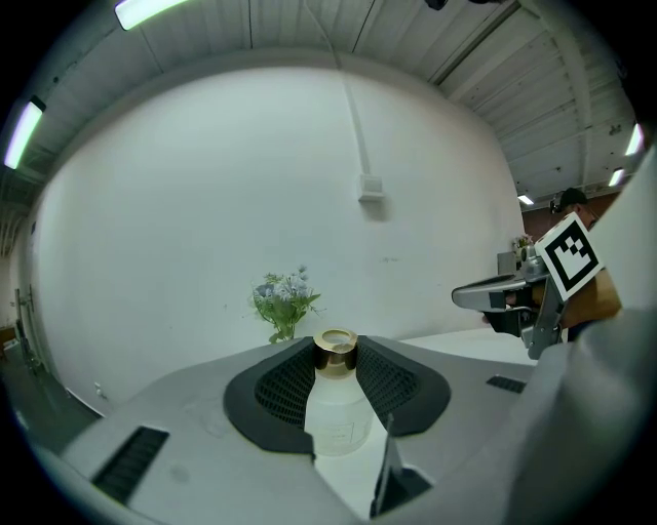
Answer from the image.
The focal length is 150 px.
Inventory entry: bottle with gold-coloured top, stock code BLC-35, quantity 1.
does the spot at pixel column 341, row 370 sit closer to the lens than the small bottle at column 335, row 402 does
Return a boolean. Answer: True
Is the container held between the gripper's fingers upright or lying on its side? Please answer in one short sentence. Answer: The container is upright.
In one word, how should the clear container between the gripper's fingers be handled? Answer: Gently
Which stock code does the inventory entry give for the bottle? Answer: BLC-35
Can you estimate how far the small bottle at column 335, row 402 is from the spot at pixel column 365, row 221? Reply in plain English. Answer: Between the spot at pixel column 365, row 221 and the small bottle at column 335, row 402, the distance is 20.7 in.
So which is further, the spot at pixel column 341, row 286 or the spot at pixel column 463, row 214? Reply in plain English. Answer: Seen from the camera, of the spot at pixel column 341, row 286 and the spot at pixel column 463, row 214 the further one is the spot at pixel column 463, row 214.
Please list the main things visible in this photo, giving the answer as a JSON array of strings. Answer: ["gripper with black finger pads", "clear container with a gold-coloured top", "bunch of flowers with green leaves", "white wall", "wall-mounted white electrical box", "ceiling lights", "black-and-white square marker", "second gripper device", "person"]
